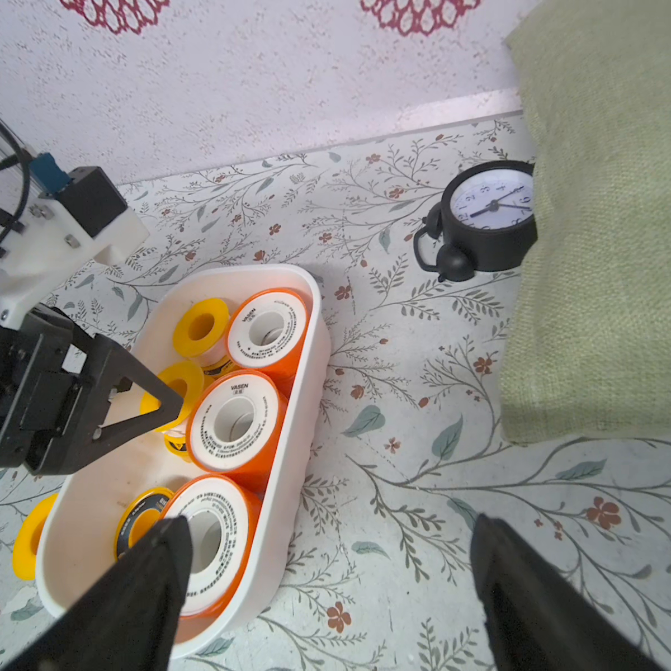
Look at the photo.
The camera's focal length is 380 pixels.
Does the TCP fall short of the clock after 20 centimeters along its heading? yes
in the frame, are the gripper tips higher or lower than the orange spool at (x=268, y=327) lower
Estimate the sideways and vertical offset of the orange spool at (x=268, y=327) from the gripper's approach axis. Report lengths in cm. 5.2 to the left and 5.2 down
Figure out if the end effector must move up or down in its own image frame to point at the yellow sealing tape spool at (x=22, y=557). down
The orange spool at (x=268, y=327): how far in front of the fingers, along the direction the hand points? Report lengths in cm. 21.8
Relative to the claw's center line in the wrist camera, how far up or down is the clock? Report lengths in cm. 2.2 up
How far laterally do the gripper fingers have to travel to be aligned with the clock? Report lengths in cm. 12.6 to the right
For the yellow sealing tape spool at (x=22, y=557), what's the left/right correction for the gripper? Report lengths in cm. 23.9 to the left
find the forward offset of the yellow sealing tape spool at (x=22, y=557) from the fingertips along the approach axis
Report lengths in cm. 12.1
